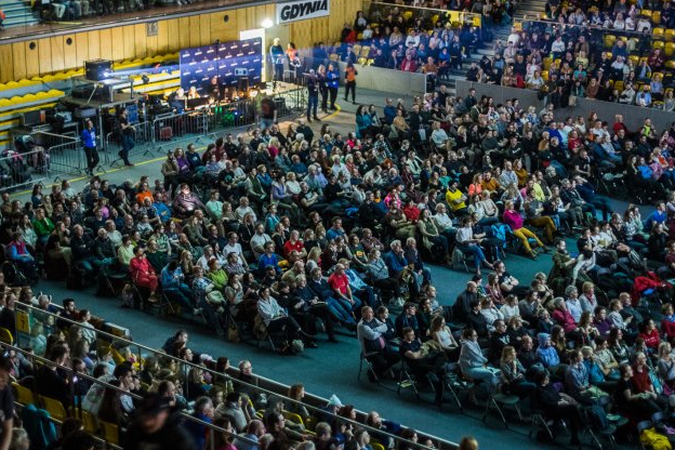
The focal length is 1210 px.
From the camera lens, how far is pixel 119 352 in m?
12.5

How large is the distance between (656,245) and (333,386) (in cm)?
609

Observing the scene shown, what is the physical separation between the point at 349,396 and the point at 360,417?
7.51 feet

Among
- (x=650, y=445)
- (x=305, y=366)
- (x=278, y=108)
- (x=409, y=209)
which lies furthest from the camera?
(x=278, y=108)

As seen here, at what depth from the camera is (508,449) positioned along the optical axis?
1320 centimetres

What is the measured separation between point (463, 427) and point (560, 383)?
1211mm

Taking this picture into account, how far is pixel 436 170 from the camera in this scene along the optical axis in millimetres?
21447

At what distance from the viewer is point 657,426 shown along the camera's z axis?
12.8m

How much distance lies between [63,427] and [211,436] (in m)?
1.13

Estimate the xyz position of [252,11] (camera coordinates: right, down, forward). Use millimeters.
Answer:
(-2127, -5354, 30389)

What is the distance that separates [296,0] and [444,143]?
921 centimetres

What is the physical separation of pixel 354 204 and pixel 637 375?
759 centimetres

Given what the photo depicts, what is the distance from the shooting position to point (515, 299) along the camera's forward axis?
50.7ft

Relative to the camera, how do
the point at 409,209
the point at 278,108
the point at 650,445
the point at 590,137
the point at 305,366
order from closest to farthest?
the point at 650,445, the point at 305,366, the point at 409,209, the point at 590,137, the point at 278,108

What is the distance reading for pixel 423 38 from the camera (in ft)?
103

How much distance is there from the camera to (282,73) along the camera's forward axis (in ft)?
101

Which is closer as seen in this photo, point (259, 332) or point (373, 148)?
point (259, 332)

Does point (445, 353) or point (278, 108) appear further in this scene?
point (278, 108)

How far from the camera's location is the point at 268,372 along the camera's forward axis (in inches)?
595

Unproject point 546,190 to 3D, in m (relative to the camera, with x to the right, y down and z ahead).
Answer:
(3.58, -0.58, 20.67)

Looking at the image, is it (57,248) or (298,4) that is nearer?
(57,248)

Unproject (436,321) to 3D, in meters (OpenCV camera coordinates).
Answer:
(1.17, 1.14, 14.33)

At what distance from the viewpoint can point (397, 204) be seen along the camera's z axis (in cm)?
1947
